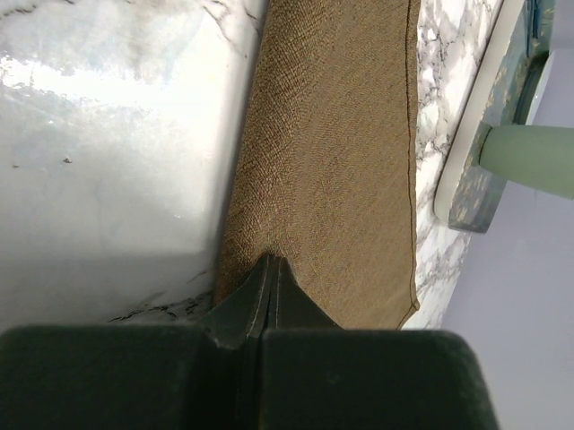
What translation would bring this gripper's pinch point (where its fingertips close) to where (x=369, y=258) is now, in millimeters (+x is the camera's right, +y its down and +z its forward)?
(63, 9, 96)

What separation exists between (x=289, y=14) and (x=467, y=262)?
29.18 inches

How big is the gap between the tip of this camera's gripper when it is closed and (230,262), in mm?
28

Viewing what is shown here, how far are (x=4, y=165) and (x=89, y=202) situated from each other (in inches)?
0.73

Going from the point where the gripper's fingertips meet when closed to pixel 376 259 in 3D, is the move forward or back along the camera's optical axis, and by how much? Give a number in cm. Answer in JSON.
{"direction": "forward", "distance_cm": 10.7}

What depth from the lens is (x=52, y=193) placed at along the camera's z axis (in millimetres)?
78

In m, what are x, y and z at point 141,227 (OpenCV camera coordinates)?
(-0.042, 0.002, 0.099)

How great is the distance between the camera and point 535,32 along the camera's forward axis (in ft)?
1.539

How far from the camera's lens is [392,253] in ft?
0.916

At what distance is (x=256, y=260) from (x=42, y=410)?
4.11 inches

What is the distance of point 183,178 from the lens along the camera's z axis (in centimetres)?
10.5

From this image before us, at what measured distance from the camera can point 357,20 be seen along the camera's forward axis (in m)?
0.143

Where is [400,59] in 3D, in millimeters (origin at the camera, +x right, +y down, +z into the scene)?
(59, -85, 185)

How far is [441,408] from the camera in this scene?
0.095 feet

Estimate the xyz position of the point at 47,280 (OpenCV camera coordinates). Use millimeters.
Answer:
(-58, 15, 83)

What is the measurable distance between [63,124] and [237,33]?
55 millimetres

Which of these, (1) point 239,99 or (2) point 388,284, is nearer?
(1) point 239,99

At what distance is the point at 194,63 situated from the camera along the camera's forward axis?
0.095m

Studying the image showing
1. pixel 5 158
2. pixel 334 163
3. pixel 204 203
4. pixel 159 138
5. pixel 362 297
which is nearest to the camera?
pixel 5 158

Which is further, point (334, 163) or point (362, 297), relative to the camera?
point (362, 297)

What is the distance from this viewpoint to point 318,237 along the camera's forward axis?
0.580 ft

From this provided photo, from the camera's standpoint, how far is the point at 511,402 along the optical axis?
709mm

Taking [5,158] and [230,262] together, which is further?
[230,262]

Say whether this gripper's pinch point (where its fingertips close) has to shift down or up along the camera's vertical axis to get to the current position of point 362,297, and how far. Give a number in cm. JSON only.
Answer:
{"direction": "down", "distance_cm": 3.9}

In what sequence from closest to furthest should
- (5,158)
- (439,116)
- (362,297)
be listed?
(5,158) → (362,297) → (439,116)

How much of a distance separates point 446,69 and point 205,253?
0.763 feet
